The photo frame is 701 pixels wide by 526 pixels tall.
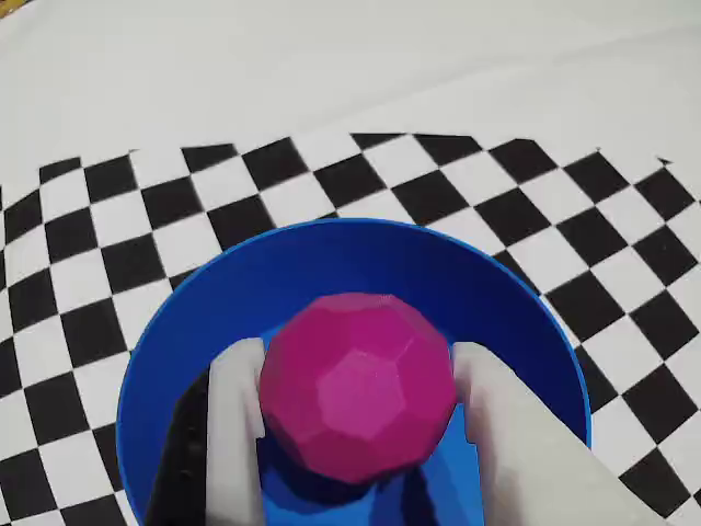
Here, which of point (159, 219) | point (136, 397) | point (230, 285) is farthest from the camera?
point (159, 219)

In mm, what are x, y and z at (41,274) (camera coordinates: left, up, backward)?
(120, -5, -171)

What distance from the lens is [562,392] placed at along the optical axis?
125mm

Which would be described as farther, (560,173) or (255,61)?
(255,61)

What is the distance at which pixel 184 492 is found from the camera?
0.252 ft

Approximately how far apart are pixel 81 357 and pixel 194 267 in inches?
1.90

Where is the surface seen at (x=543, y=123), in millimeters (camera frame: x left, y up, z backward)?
(-58, 52, -221)

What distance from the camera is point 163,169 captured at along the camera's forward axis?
204mm

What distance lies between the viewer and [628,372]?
0.527ft

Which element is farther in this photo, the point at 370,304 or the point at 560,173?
the point at 560,173

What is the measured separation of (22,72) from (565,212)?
279 mm

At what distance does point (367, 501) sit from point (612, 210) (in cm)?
12.6

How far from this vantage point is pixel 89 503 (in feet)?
0.43

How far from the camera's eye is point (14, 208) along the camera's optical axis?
0.615ft

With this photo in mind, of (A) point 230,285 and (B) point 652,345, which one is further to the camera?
(B) point 652,345

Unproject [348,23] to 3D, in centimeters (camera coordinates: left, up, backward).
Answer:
(2.1, 10.9, -25.9)

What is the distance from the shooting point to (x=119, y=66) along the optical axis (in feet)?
0.80

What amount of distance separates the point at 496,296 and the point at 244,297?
6.4cm

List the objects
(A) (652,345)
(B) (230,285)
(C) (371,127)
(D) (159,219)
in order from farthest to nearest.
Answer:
1. (C) (371,127)
2. (D) (159,219)
3. (A) (652,345)
4. (B) (230,285)

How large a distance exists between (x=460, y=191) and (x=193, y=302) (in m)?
0.10

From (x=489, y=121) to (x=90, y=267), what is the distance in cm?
15.4

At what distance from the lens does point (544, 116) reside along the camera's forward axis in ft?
0.73

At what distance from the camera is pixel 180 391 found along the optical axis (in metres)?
0.14
